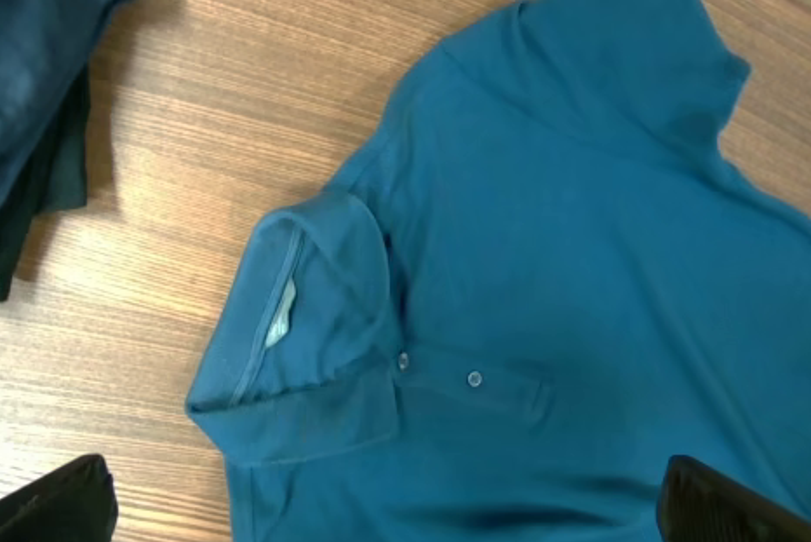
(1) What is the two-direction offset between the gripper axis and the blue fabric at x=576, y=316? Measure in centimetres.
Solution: Go 14.7cm right and 14.8cm down.
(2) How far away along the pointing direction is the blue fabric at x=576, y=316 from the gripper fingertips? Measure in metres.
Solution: I'd say 0.320m.
